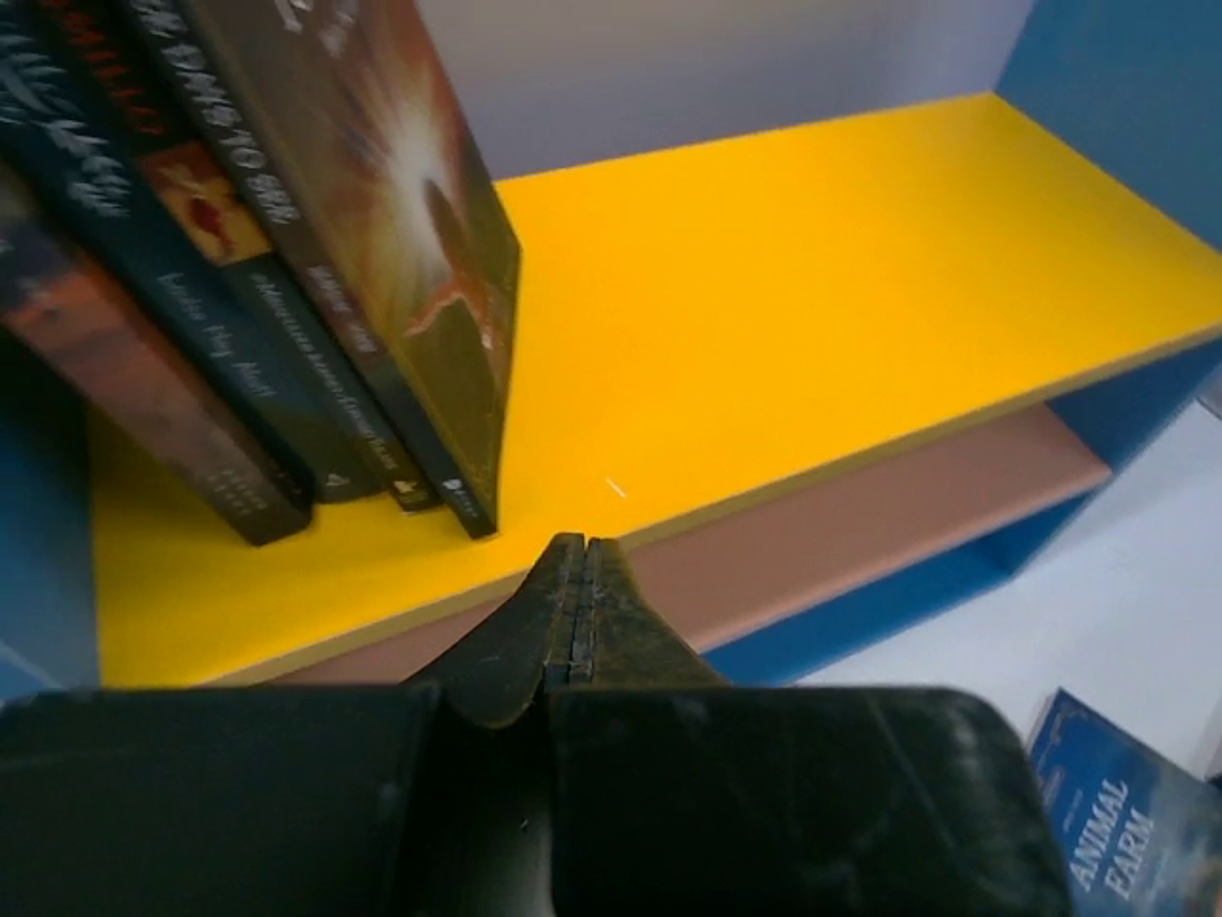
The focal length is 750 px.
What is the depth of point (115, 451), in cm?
24.2
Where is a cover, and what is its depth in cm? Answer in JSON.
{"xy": [1135, 820], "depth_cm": 44.5}
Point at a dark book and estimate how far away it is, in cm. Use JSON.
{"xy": [65, 310], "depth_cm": 15.1}
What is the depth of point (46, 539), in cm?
19.6
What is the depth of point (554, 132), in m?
0.41
